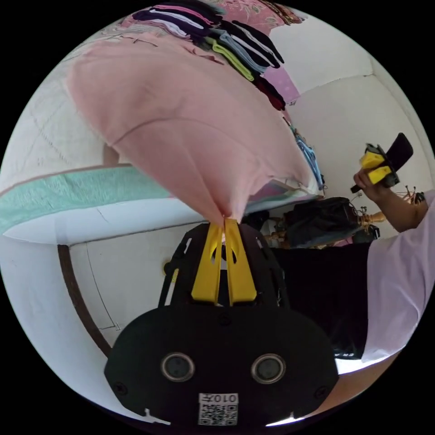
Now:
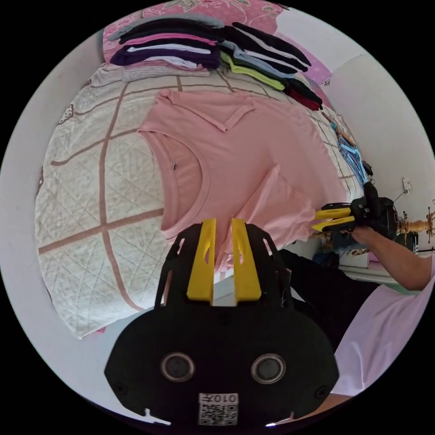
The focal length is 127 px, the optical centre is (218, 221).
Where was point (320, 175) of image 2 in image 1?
[287, 141]
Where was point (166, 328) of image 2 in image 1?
on the gripper
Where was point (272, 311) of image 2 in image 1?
on the gripper
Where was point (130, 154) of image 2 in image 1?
out of view
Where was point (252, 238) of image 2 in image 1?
on the gripper
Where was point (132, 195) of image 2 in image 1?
out of view
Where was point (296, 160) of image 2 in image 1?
[264, 113]
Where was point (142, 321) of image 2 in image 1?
on the gripper
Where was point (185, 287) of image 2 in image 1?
on the gripper
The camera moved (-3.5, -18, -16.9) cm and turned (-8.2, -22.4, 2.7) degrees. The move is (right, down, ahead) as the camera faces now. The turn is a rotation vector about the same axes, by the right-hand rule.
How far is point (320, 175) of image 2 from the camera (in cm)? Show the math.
Match in image 1: (287, 141)
Lens distortion: too large to triangulate
Estimated depth ≈ 38.3 cm
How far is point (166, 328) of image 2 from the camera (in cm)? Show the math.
Match in image 1: it moves with the camera, so can't triangulate
Estimated depth ≈ 4.1 cm
